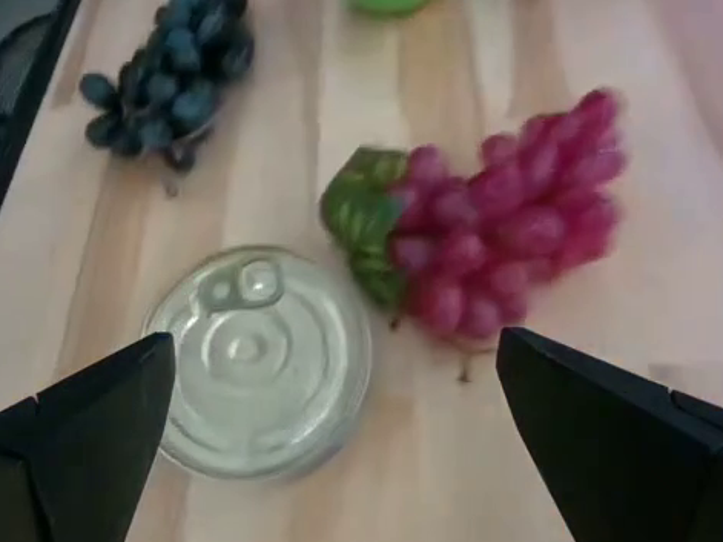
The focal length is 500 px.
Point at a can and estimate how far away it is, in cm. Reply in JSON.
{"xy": [258, 361], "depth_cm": 17.8}
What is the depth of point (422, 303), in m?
0.191
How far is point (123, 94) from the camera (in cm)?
26.4
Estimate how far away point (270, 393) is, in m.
0.172
